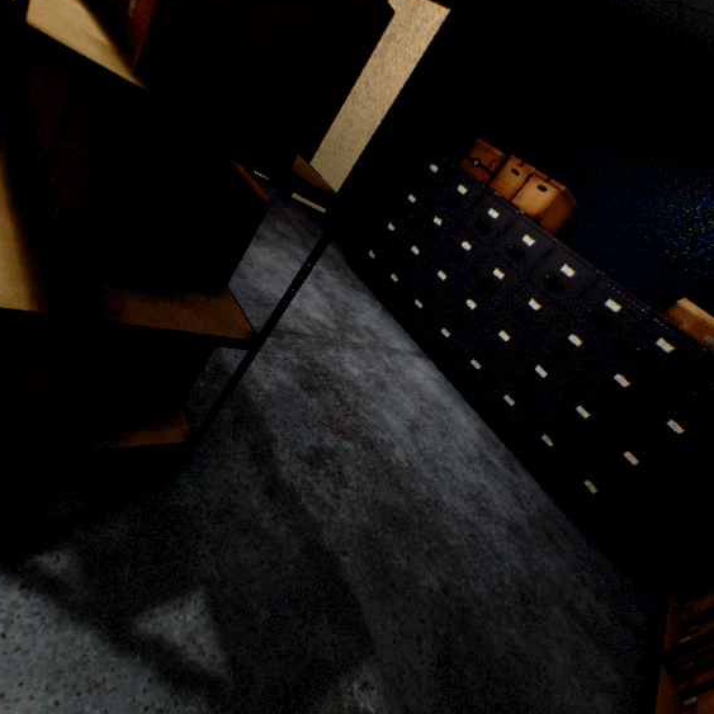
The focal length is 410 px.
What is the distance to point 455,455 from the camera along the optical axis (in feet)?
8.20

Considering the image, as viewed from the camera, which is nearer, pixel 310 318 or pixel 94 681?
pixel 94 681

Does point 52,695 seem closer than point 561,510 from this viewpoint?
Yes

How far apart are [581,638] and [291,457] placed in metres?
1.62

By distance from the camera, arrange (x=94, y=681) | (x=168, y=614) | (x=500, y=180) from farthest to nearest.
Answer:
(x=500, y=180) → (x=168, y=614) → (x=94, y=681)

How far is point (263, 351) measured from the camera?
2075mm

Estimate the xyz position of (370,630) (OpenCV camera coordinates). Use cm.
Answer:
(4, 86, 124)

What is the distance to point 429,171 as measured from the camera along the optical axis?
3.78 metres

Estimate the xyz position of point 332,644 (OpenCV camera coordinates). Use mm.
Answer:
(-70, 827, 1136)

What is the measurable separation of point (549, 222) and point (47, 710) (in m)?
3.74

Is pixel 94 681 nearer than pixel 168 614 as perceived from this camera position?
Yes

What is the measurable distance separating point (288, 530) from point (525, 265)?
2698 millimetres

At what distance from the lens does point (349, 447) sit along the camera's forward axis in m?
1.90

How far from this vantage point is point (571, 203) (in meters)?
3.25

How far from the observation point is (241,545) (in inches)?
47.2

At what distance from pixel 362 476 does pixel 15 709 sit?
4.17 ft

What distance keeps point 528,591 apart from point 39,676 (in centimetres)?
189

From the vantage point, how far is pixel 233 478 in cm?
137

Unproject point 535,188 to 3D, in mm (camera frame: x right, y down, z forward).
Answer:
(1387, -1305, 3217)

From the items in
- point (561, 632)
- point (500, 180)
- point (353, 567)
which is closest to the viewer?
point (353, 567)

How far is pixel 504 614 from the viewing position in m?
1.67

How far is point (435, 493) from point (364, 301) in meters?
2.10

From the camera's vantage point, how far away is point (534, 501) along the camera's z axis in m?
2.69
